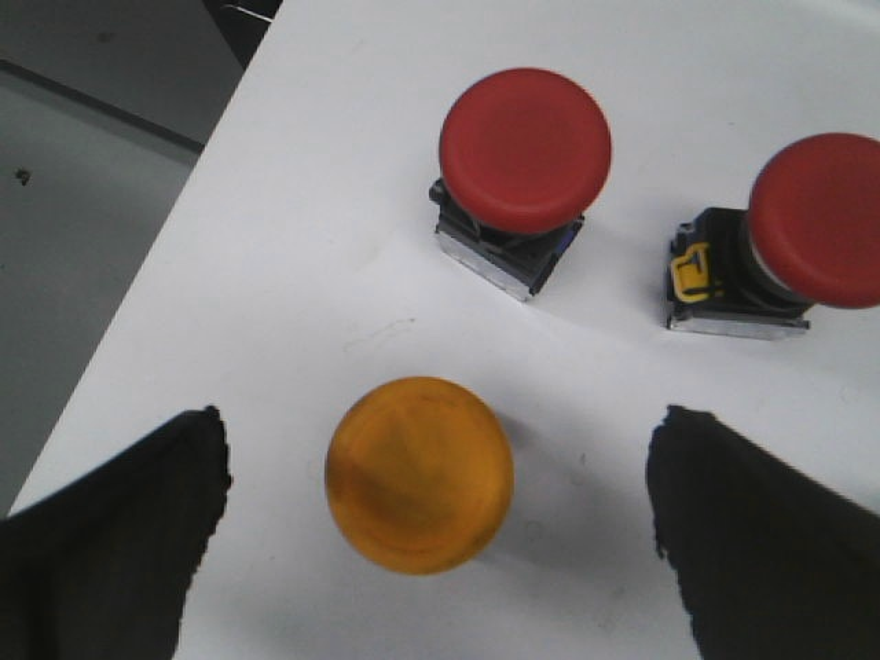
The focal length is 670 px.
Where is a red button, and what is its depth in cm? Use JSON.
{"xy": [527, 136], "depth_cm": 14.9}
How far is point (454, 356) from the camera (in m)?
0.214
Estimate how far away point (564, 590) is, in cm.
19.8
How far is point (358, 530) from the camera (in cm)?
13.4
